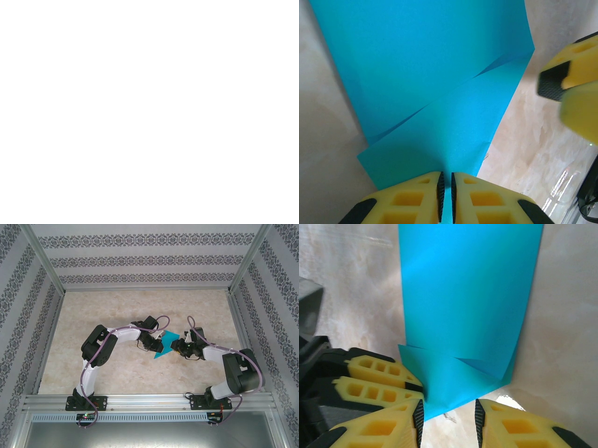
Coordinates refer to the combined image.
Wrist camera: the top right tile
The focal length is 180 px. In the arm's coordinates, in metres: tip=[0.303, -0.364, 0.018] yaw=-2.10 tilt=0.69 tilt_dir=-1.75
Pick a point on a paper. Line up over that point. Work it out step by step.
Paper: at (439, 69)
Going straight down, the gripper lands at: (447, 180)
Offset right in the image ~ -0.005 m
Offset up in the image ~ 0.055 m
Image right, in the arm's axes = (cos(yaw), sin(yaw)) = (cos(-2.10), sin(-2.10)) = (-0.505, -0.863)
Image up, in the arm's axes = (-sin(yaw), cos(yaw)) = (0.863, -0.505)
Move = offset right * image right + offset up * image up = -0.005 * (-0.505, -0.863) + 0.055 * (0.863, -0.505) = (0.050, -0.023) m
Goal = tip + move = (0.303, -0.364) + (0.050, -0.023) = (0.353, -0.387) m
Length of the move = sqrt(0.050**2 + (-0.023)**2) = 0.055 m
Lined up before moving (within 0.02 m)? 0.055 >= 0.02, so no
